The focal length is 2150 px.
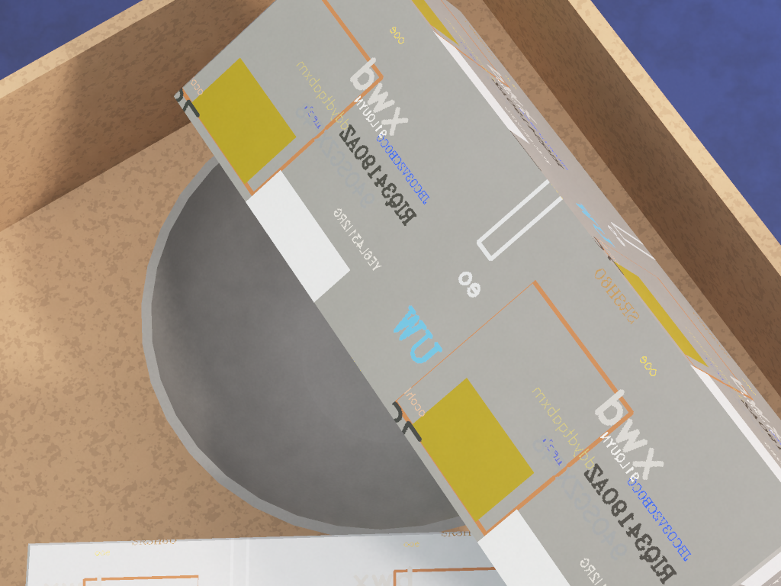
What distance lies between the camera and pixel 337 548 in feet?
1.90

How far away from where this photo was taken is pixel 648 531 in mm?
505

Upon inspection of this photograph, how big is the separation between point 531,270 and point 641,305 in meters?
0.03

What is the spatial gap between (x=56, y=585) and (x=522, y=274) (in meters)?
0.15

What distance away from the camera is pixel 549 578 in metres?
0.51

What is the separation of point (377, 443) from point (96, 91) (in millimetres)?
140

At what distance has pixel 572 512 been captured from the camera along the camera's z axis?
0.52m

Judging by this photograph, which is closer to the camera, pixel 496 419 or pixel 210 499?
pixel 496 419

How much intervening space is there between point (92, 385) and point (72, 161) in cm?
7.4

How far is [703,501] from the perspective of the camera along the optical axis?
0.50 meters

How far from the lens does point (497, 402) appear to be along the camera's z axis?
1.737ft

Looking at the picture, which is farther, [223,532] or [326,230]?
[223,532]

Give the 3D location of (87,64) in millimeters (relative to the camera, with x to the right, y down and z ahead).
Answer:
(-92, -69, 652)

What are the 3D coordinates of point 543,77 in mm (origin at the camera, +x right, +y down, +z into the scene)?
(51, -71, 709)

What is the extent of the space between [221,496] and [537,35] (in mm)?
178

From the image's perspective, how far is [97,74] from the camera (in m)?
0.66

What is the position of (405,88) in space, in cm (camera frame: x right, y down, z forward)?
(0.4, -5.3, 56.0)

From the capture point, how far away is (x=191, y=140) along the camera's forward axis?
2.338 ft

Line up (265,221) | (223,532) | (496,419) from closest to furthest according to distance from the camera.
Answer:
1. (496,419)
2. (265,221)
3. (223,532)

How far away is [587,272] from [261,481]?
15.2 centimetres

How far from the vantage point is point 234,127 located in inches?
22.86

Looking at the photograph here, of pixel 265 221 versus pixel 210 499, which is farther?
pixel 210 499

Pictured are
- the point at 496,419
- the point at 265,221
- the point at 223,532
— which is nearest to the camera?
the point at 496,419
